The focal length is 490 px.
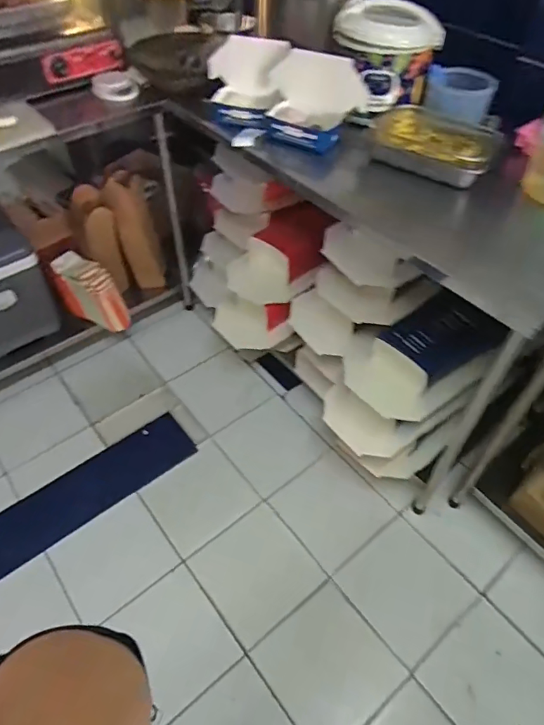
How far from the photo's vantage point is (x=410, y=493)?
1.571 meters

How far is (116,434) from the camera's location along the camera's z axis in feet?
5.592

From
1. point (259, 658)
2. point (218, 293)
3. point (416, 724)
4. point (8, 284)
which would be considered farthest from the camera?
point (218, 293)

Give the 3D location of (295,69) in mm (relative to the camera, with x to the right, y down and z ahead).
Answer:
(61, -770, 1275)

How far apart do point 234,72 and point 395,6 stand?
1.501 ft

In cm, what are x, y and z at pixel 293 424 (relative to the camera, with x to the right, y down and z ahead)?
(7.8, 22.0, 172.6)

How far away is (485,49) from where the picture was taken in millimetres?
1533

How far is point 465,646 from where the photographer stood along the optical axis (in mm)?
1300

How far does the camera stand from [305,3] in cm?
135.4

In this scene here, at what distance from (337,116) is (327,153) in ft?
0.445

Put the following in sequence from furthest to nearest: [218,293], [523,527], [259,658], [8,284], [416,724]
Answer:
[218,293]
[8,284]
[523,527]
[259,658]
[416,724]

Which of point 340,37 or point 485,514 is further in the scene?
point 485,514

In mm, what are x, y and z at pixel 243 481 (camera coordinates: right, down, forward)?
(-95, 401, 1629)

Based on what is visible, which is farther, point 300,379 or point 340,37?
point 300,379

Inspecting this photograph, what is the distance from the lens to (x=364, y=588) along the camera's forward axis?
1.419 meters

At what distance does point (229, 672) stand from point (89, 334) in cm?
128.6

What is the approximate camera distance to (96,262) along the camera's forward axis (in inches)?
71.47

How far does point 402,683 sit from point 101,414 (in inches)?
54.86

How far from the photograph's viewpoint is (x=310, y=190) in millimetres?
1348

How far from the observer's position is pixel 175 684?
124.1 centimetres

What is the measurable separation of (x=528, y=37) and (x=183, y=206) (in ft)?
4.267

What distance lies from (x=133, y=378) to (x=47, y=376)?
325 mm

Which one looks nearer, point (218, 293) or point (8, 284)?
point (8, 284)
